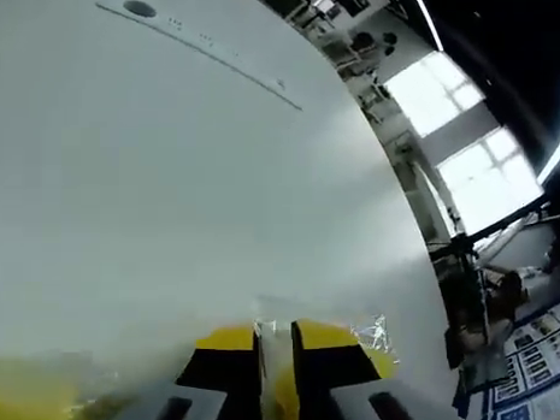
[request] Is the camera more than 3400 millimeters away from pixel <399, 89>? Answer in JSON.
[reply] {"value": true}
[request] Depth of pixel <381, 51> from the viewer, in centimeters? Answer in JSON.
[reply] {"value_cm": 267.8}
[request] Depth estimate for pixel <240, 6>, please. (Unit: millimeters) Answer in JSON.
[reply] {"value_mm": 430}
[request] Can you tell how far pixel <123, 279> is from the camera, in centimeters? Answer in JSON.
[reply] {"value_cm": 9.2}
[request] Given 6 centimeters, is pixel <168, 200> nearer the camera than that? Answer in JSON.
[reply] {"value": false}
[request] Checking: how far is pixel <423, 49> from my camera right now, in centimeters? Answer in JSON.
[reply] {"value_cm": 416.6}
